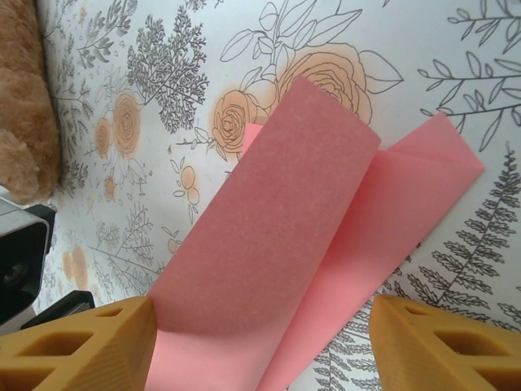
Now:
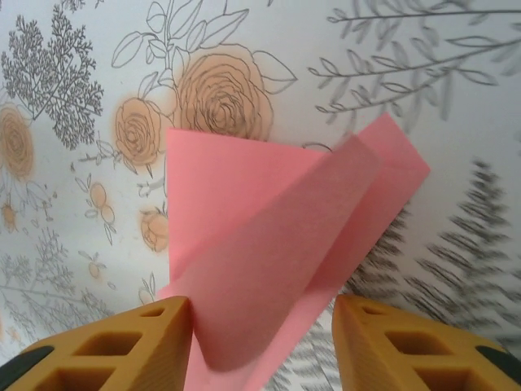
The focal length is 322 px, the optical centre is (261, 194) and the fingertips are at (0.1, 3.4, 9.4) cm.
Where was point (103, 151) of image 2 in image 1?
[199, 137]
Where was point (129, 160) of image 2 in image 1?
[221, 148]
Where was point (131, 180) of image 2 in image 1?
[220, 166]
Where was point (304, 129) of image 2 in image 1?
[403, 132]
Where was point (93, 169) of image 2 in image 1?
[187, 153]
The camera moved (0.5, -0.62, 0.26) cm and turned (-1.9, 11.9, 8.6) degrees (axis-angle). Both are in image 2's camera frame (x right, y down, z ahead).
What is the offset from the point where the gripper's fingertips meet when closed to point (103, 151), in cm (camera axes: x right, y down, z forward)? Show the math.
Match in image 1: (199, 137)
Lens distortion: small, but the parallax is too slight for a reliable depth
Depth by eye ≈ 13.9 cm
Right of the camera = (x - centre x) × depth / focal length = (103 - 261) × 13.9 / 322 = -6.8 cm
Down from the camera = (y - centre y) × depth / focal length = (151 - 194) × 13.9 / 322 = -1.9 cm
Offset = (right, down, depth) - fingertips = (-6.8, -1.9, 13.9) - (0.1, 3.4, 9.4) = (-6.9, -5.3, 4.5) cm
Between the fingers? no
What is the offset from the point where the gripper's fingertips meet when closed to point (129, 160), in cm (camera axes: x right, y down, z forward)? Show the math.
Match in image 1: (221, 148)
Lens distortion: small
With the camera's turn undone = (221, 148) rotated by (1.9, -11.9, -8.6) degrees = (142, 146)
Parallax in y = 146 - 160 = -14 px
Pixels from centre = 146 - 194 = -48 px
Depth = (focal length × move down - pixels from centre × move ahead) / parallax = (322 × (-0.62) - (-48) × 0.26) / (-14) = (-199.64 - (-12.48)) / (-14) = -187.16 / (-14) = 13.4 cm
Right of the camera = (x - centre x) × depth / focal length = (129 - 261) × 13.4 / 322 = -5.5 cm
Down from the camera = (y - centre y) × depth / focal length = (160 - 194) × 13.4 / 322 = -1.4 cm
Offset = (right, down, depth) - fingertips = (-5.5, -1.4, 13.4) - (0.1, 3.4, 9.4) = (-5.6, -4.8, 4.0) cm
Between the fingers? no
